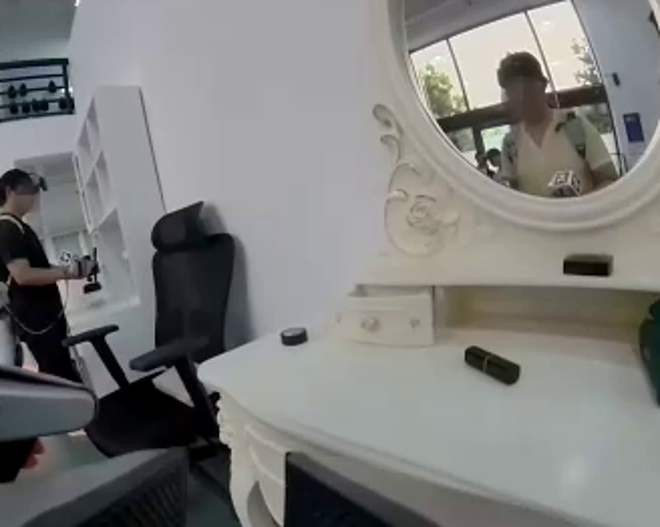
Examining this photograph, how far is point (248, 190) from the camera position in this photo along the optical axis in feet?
3.209

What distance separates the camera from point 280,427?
1.032 feet

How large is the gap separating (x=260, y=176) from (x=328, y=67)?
37.6 cm

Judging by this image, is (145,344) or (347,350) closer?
(347,350)

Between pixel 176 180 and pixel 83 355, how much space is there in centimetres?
96.0

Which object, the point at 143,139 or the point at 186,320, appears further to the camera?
the point at 143,139

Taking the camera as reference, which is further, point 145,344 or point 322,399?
point 145,344

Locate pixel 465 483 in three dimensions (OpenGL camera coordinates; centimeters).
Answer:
(11.8, -16.5, -20.7)

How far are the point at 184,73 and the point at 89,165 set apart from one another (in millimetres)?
1012

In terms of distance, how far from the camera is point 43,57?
7.207ft

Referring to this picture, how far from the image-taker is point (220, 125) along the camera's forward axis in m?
0.992

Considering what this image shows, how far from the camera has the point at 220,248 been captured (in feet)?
3.443

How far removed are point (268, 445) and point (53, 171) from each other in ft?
13.267

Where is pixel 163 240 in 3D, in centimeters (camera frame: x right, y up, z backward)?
(-68.1, 11.3, -114.0)

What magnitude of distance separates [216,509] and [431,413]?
1.071 meters

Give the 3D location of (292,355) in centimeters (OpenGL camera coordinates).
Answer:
(-5.7, -15.1, -48.8)

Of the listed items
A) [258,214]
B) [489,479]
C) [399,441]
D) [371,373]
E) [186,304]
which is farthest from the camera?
[186,304]

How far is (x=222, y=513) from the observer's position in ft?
2.770

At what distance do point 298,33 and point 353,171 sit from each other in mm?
402

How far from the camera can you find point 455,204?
0.578m

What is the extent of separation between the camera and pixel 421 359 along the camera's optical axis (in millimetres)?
424

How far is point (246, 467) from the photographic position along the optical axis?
46.5 centimetres

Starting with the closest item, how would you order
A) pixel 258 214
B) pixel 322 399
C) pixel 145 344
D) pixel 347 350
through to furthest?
1. pixel 322 399
2. pixel 347 350
3. pixel 258 214
4. pixel 145 344
